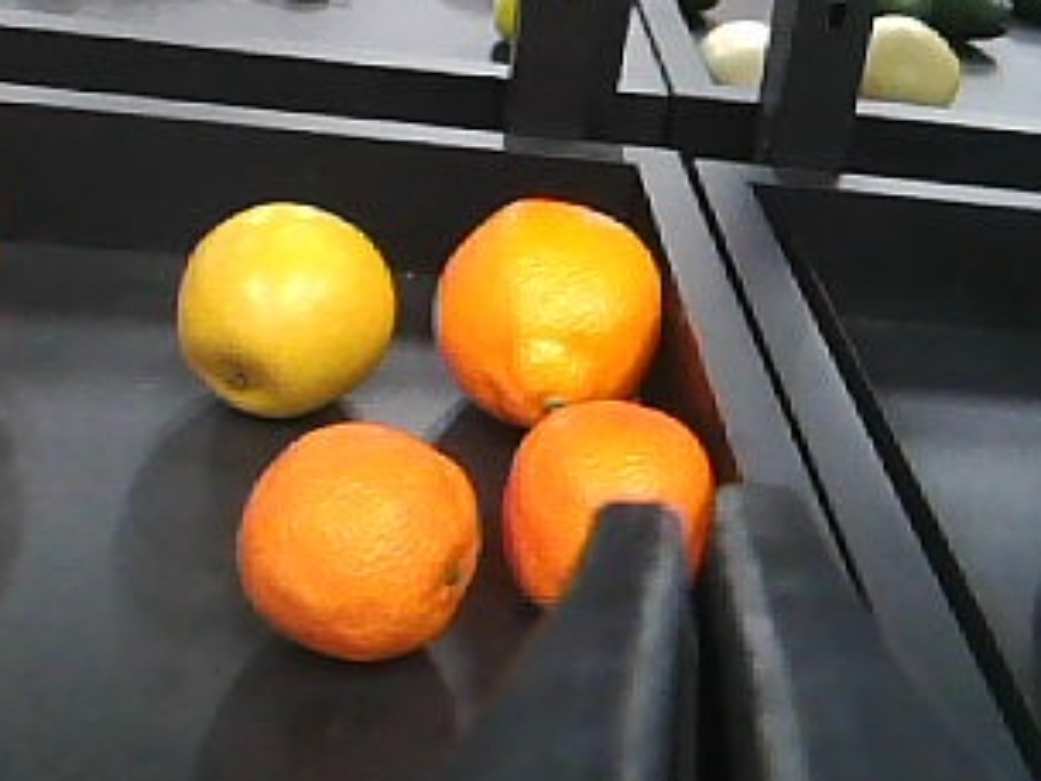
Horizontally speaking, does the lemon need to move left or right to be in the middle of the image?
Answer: right
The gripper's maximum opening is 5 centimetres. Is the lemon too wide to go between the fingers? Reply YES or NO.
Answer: YES
